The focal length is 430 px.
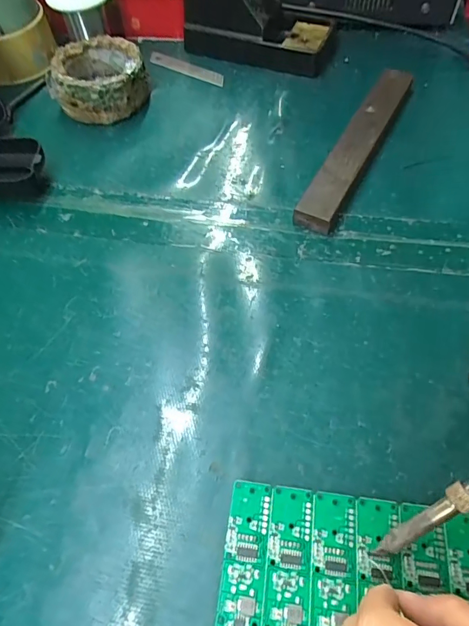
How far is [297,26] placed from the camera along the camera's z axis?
442 millimetres

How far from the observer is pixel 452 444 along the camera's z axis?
24.7 centimetres

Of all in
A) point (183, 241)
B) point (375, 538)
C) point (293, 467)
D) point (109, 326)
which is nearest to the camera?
point (375, 538)

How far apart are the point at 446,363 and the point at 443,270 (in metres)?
0.074

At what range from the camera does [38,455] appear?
0.831 feet

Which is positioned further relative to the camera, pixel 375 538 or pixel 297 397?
pixel 297 397

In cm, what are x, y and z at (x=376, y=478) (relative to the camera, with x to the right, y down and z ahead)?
(7.9, 9.3, 24.0)

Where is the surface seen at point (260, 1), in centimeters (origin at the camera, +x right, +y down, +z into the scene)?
(2.5, -30.1, 41.5)

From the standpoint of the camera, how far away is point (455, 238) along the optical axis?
1.063 ft

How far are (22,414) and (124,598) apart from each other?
122 millimetres

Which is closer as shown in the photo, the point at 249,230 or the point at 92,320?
the point at 92,320

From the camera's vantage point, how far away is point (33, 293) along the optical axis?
1.027 ft

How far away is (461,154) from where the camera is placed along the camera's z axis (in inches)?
14.60

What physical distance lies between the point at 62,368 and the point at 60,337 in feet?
0.078

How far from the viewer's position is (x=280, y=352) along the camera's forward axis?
0.283 meters

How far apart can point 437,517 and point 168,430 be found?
0.148 m

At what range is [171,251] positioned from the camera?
327mm

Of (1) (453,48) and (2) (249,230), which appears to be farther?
(1) (453,48)

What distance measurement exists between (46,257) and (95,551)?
0.690 feet

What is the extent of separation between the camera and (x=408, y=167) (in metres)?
0.367

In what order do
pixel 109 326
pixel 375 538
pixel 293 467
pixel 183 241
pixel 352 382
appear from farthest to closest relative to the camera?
pixel 183 241
pixel 109 326
pixel 352 382
pixel 293 467
pixel 375 538

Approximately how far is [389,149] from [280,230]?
138 mm

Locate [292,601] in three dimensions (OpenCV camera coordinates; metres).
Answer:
(0.027, 0.136, 0.202)
